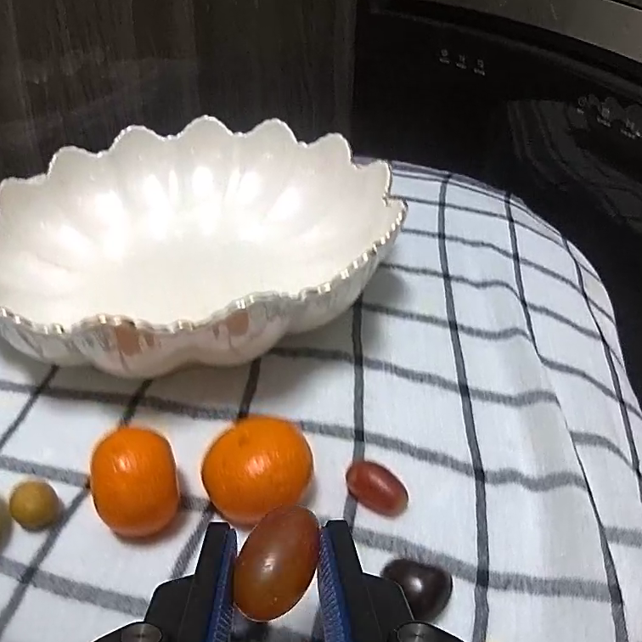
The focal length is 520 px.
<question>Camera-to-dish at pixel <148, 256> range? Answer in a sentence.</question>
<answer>The camera is separated from the dish at pixel <148, 256> by 36.7 centimeters.</answer>
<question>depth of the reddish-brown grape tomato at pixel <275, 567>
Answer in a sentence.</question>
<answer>The camera is separated from the reddish-brown grape tomato at pixel <275, 567> by 10.8 centimeters.</answer>
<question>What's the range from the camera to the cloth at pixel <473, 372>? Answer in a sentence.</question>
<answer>Along the camera's viewing axis, the cloth at pixel <473, 372> is 27.9 centimeters out.</answer>
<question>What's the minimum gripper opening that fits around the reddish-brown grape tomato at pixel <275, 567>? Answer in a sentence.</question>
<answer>The breadth of the reddish-brown grape tomato at pixel <275, 567> is about 1.7 centimeters.</answer>
